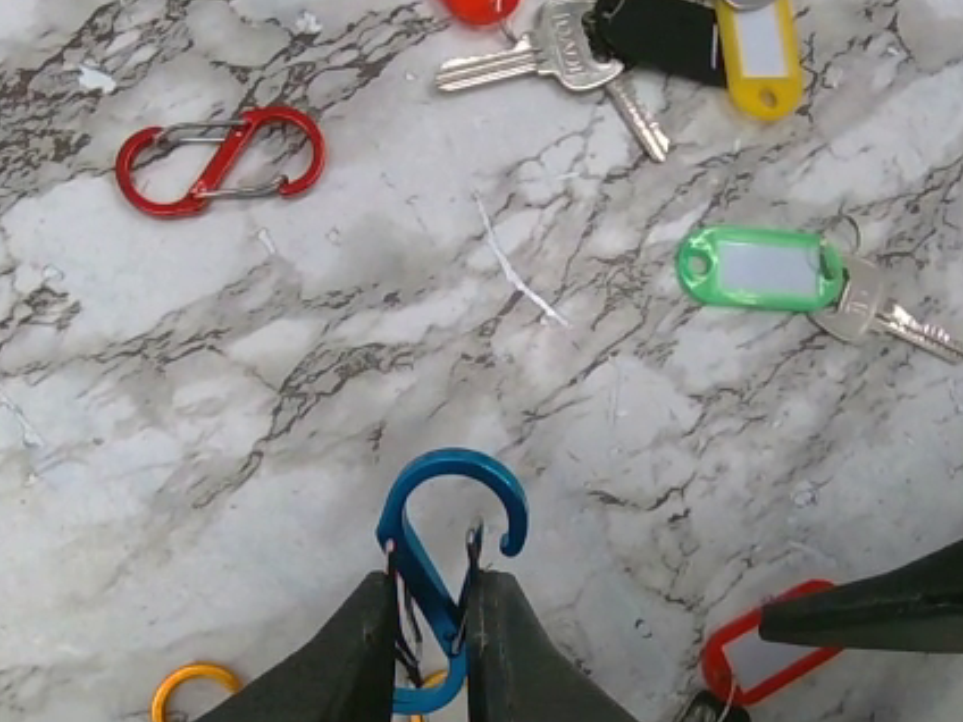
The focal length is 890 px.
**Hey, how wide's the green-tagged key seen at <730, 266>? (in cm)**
Around 2.2 centimeters across.

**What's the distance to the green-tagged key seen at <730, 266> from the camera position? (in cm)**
Maybe 24.9 centimeters.

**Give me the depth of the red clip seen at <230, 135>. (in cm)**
Maybe 21.9 centimeters.

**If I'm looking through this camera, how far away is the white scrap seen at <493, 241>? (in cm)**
Around 23.8 centimeters.

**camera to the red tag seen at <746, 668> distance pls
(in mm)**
Roughly 243 millimeters.

